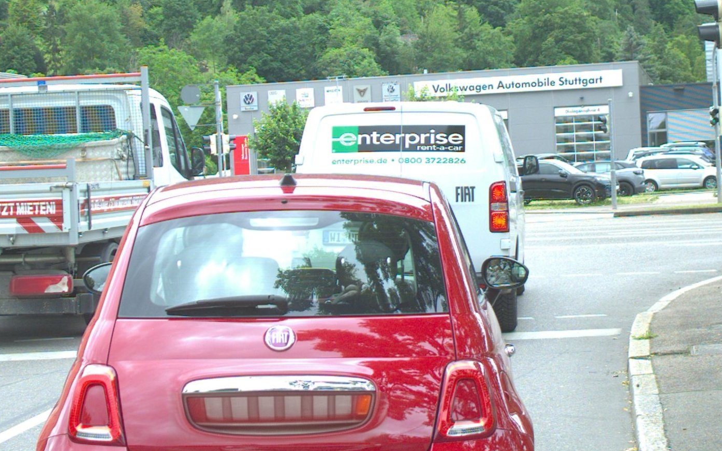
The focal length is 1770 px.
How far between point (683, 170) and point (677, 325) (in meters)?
64.9

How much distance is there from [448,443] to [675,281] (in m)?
15.0

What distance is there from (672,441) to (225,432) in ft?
14.1

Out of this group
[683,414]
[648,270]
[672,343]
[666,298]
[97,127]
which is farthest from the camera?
[648,270]

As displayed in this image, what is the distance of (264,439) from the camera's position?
5297mm

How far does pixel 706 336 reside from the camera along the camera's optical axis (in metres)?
13.3

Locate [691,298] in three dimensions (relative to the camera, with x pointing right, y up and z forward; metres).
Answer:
(3.34, -0.73, 17.99)

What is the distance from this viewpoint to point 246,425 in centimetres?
522

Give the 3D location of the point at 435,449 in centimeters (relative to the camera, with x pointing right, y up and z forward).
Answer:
(22, -65, 521)

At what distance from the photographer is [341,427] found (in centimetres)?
531

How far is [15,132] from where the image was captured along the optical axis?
16863mm

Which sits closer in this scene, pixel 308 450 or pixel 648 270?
pixel 308 450

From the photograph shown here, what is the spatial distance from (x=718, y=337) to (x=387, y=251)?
7573 millimetres

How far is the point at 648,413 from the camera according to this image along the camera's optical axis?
1052 centimetres

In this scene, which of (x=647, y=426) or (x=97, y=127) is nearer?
(x=647, y=426)

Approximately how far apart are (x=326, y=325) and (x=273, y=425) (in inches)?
80.5

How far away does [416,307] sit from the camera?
19.5 ft

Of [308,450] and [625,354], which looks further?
[625,354]

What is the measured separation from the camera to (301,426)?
5.30 meters

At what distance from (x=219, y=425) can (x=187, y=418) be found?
0.38ft

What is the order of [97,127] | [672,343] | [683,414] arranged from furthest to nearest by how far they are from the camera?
1. [97,127]
2. [672,343]
3. [683,414]

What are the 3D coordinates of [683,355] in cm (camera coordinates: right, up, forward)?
(224, -89, 1236)

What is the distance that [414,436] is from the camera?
17.1 feet
